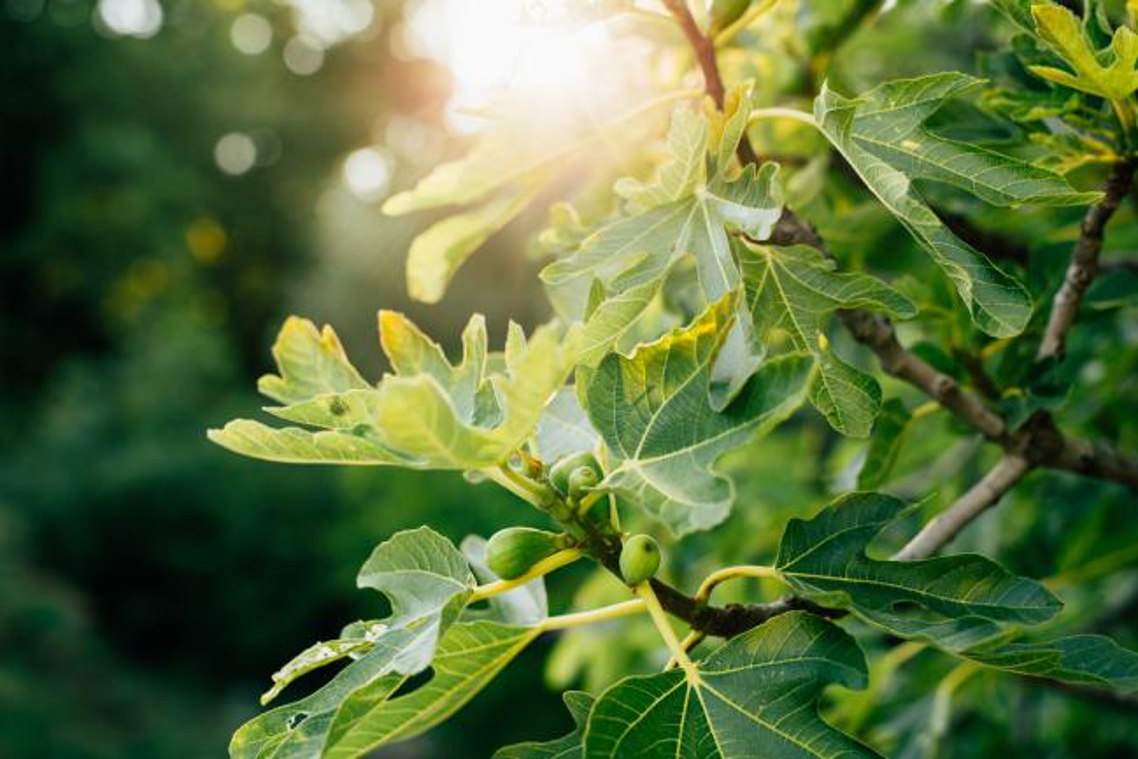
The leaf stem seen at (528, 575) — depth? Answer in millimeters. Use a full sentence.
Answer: The leaf stem seen at (528, 575) lies at roughly 722 mm from the camera.
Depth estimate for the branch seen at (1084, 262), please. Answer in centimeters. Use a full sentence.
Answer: From the viewpoint of this photo, the branch seen at (1084, 262) is 83.6 cm away.
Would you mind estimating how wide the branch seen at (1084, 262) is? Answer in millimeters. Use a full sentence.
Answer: From the image, the width of the branch seen at (1084, 262) is estimated at 14 mm.
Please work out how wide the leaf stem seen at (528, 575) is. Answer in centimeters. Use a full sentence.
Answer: The span of the leaf stem seen at (528, 575) from edge to edge is 0.4 cm.
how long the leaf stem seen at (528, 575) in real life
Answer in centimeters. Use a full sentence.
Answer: The longest side of the leaf stem seen at (528, 575) is approximately 5.3 cm.
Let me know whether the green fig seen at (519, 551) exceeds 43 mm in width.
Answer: No.
